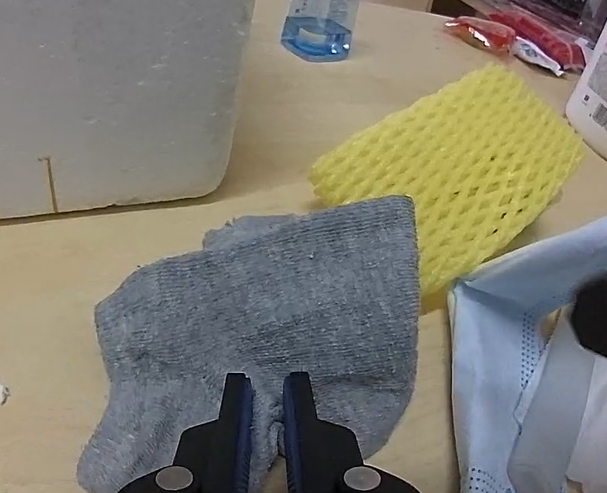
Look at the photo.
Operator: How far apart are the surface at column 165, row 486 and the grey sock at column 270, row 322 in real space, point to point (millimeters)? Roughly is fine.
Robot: Measured point to point, the surface at column 165, row 486 and the grey sock at column 270, row 322 are 52 millimeters apart.
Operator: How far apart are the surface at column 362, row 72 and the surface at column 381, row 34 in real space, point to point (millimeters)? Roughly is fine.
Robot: Measured point to point, the surface at column 362, row 72 and the surface at column 381, row 34 are 107 millimeters apart.
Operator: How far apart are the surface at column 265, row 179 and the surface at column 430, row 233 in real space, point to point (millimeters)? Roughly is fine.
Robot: Measured point to point, the surface at column 265, row 179 and the surface at column 430, row 233 are 78 millimeters apart.
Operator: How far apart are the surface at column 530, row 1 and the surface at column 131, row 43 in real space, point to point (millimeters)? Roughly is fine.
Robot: Measured point to point, the surface at column 530, row 1 and the surface at column 131, row 43 are 1039 millimeters apart.
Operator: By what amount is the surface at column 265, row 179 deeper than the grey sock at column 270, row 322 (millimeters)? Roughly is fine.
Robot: How much farther the surface at column 265, row 179 is than the grey sock at column 270, row 322 from the camera: 93 millimeters.
